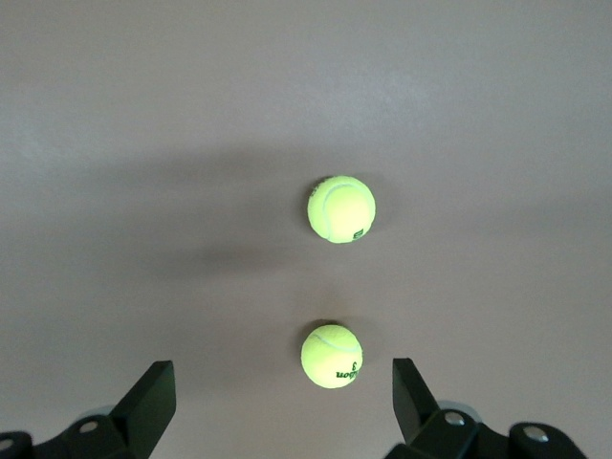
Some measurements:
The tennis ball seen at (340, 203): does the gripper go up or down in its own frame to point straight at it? up
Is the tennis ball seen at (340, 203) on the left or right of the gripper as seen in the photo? right
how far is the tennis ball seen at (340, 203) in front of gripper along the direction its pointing 194 mm
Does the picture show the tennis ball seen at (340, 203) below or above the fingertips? above
